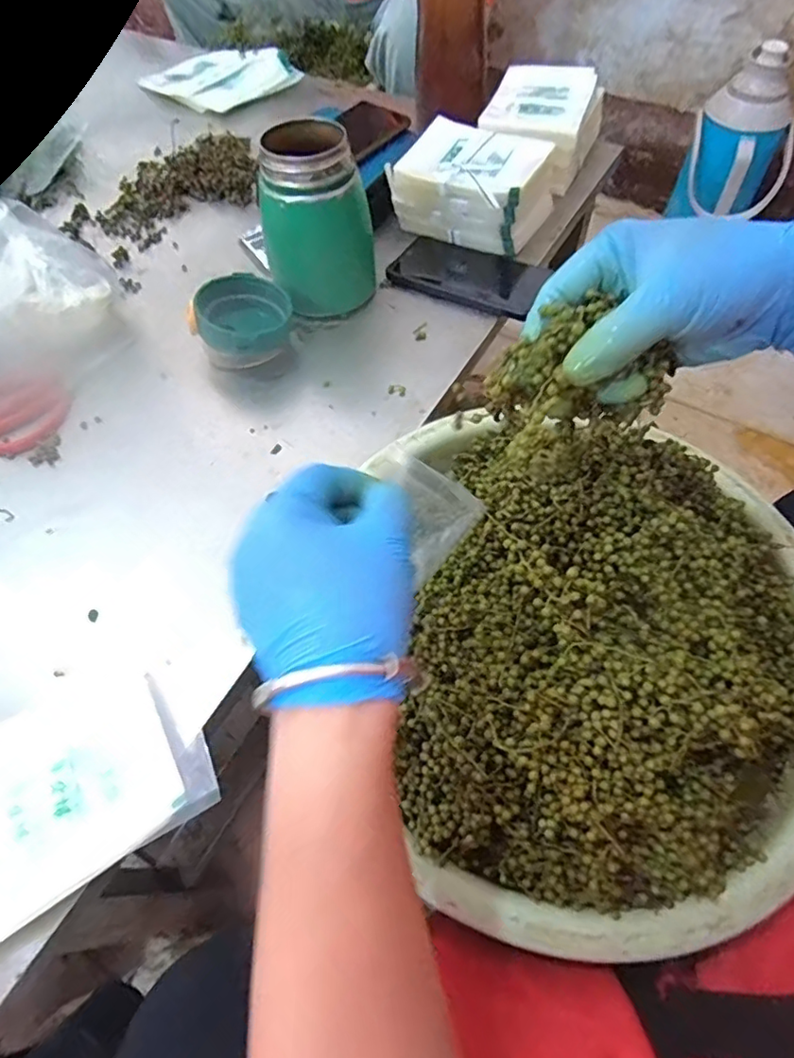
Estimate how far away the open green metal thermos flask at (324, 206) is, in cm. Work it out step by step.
Edges: (297, 119), (333, 319)
Actual span ≈ 19.1 cm
Apparent span = √((333 − 297)² + (319 − 119)²) = 203 px
Focal length ≈ 580 px
Distance from the camera = focal length × actual span ÷ apparent span = 580 × 19.1 ÷ 203 = 54.6 cm
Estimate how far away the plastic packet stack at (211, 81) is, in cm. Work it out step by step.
Edges: (138, 85), (303, 76)
Actual span ≈ 24.2 cm
Apparent span = √((303 − 138)² + (85 − 76)²) = 165 px
Distance from the camera = focal length × actual span ÷ apparent span = 580 × 24.2 ÷ 165 = 85.1 cm
